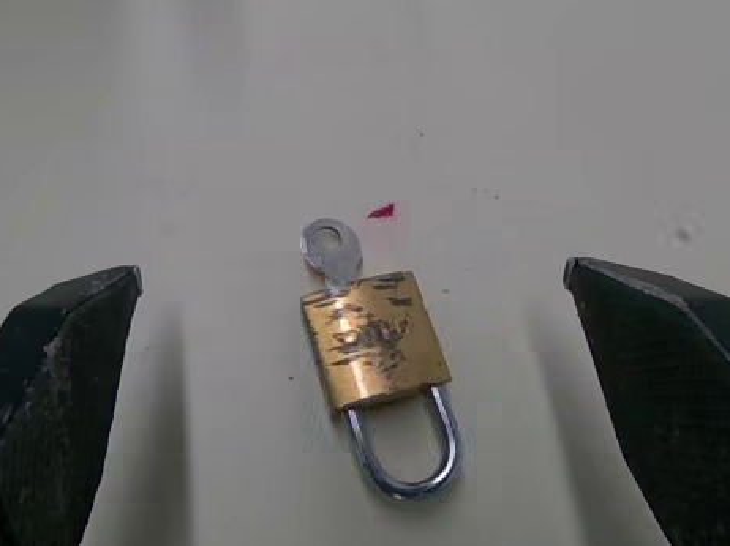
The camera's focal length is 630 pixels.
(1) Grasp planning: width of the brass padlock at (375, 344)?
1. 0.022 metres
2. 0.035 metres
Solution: 1
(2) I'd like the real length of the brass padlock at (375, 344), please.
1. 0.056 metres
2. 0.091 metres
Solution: 1
